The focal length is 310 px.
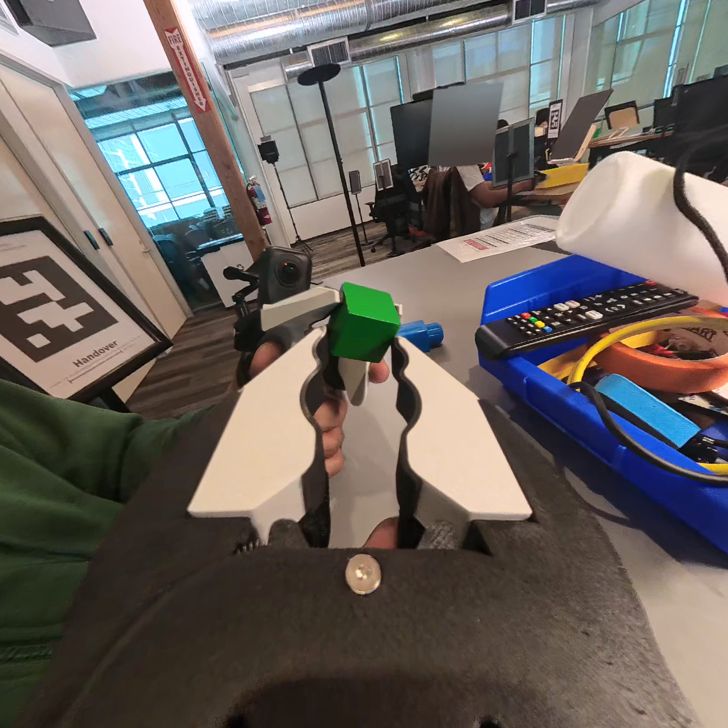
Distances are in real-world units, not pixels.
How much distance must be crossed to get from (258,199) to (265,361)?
10.046ft

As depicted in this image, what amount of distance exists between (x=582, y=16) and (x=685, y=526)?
816.7cm

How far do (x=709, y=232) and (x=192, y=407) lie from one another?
2.389 meters

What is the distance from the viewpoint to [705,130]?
8.720 ft

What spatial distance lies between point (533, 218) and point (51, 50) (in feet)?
15.562

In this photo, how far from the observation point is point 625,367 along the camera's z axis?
9.61 inches

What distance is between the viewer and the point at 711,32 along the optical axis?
13.055ft

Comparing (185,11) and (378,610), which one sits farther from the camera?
(185,11)

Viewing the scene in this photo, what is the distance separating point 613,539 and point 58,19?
4887mm

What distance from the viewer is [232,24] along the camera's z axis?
11.774 ft

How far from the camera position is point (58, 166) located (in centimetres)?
250.3

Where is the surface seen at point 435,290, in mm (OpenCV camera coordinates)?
(130, -134, 555)

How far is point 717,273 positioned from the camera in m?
0.225

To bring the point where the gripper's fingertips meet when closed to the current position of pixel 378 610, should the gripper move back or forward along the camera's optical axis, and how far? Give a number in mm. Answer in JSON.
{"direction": "back", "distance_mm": 106}

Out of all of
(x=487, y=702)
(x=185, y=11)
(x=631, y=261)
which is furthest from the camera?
(x=185, y=11)

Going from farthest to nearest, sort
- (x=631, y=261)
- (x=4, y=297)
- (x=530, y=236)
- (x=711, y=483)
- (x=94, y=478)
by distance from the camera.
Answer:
1. (x=530, y=236)
2. (x=4, y=297)
3. (x=94, y=478)
4. (x=631, y=261)
5. (x=711, y=483)

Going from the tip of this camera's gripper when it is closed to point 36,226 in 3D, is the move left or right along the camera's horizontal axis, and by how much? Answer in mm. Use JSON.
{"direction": "left", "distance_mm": 586}

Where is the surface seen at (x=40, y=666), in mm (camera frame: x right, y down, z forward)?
(-182, 170, 172)

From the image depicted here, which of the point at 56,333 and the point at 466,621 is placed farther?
the point at 56,333

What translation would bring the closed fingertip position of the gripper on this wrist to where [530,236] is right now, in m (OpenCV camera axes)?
(0.372, -0.267, 0.527)

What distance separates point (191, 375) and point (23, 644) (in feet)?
8.676

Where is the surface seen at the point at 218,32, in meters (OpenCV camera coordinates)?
(-1.733, -3.953, 3.641)

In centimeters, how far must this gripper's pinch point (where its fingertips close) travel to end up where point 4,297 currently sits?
65.5

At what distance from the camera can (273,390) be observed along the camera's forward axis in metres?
0.094

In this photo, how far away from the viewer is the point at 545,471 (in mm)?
73

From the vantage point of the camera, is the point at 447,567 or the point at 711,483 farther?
the point at 711,483

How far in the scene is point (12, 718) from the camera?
154 mm
